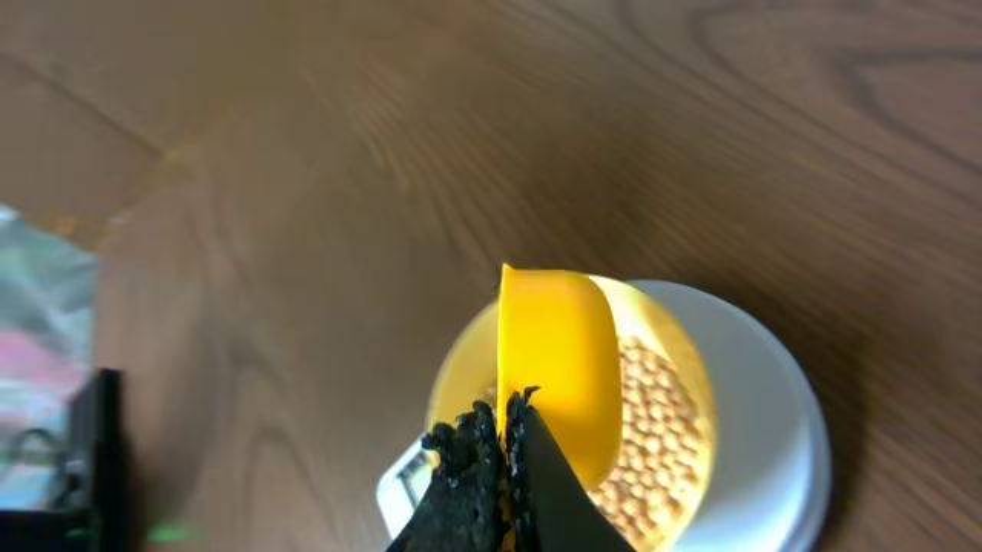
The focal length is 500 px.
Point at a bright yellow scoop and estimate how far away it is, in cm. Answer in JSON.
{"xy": [557, 336], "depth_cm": 12.0}
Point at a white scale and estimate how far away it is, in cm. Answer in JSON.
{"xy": [764, 500], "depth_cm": 18.6}
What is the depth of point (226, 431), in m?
0.426
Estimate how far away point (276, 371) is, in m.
0.427
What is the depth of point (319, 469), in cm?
35.4
